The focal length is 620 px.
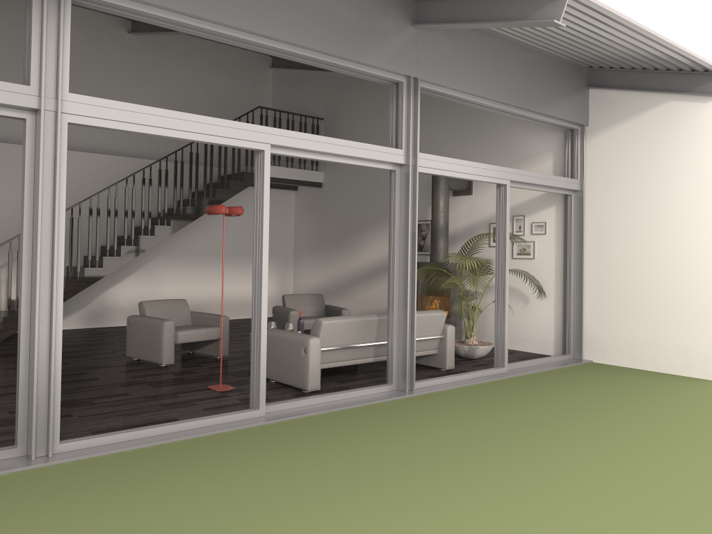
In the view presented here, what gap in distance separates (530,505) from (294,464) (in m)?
1.46

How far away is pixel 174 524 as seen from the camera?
3.01 metres

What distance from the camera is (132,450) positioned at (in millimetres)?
4110

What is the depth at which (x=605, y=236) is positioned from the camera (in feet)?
25.8

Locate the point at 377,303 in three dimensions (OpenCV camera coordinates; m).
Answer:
(0.38, 1.09, 11.16)

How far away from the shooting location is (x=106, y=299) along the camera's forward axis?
10.7 meters

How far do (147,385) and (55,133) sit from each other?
9.90ft

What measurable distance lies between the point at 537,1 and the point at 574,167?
11.6 feet

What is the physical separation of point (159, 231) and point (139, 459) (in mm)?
6860

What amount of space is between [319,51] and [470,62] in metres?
1.98

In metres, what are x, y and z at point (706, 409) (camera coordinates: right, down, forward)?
(3.13, 1.49, 5.51)

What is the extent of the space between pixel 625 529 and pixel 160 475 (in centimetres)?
257

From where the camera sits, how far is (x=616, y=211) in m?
7.76

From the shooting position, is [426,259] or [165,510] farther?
[426,259]

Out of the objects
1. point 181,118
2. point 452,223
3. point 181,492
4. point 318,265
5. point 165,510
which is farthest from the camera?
point 318,265

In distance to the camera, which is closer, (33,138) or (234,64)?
(33,138)

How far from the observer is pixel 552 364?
24.9ft

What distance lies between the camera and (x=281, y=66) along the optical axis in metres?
13.8

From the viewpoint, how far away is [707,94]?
22.6ft

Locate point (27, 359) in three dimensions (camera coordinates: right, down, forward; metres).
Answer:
(-2.09, 0.74, 3.93)

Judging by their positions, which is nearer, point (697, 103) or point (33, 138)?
point (33, 138)

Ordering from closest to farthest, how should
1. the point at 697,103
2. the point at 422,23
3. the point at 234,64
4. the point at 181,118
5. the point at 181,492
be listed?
1. the point at 181,492
2. the point at 181,118
3. the point at 422,23
4. the point at 697,103
5. the point at 234,64

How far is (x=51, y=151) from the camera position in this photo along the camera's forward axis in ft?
12.9
